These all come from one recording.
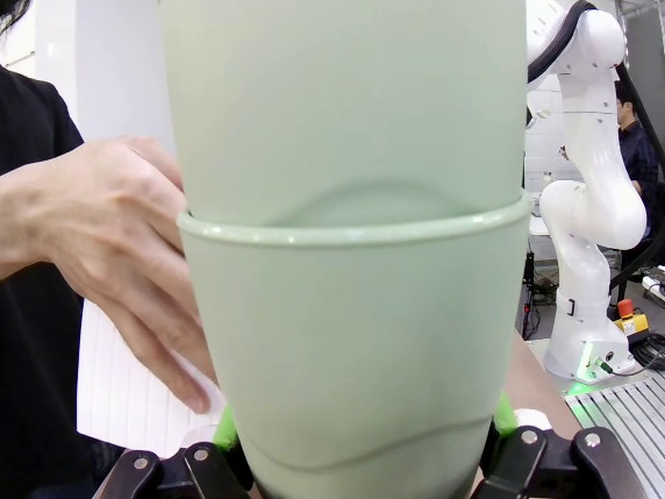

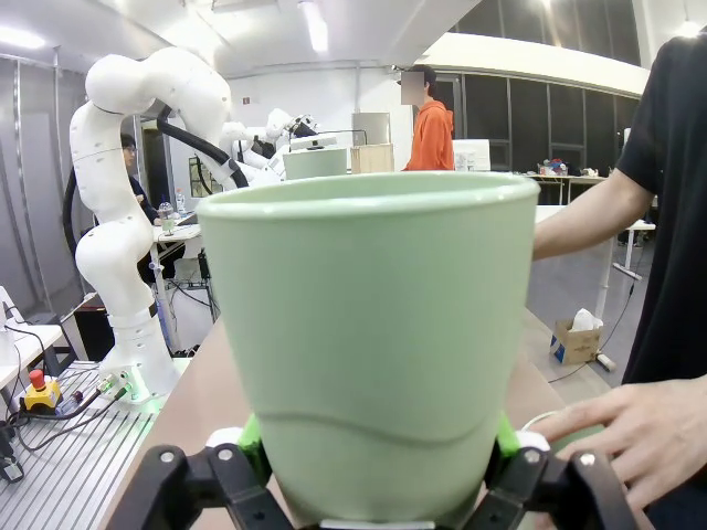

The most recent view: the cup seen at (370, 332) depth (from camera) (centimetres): 7.0
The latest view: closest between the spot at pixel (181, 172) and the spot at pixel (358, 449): spot at pixel (358, 449)
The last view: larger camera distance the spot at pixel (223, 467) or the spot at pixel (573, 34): spot at pixel (573, 34)
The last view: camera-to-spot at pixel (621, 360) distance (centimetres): 216.1
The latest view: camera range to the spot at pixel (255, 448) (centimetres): 10.6
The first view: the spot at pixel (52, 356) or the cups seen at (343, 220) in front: cups seen at (343, 220)
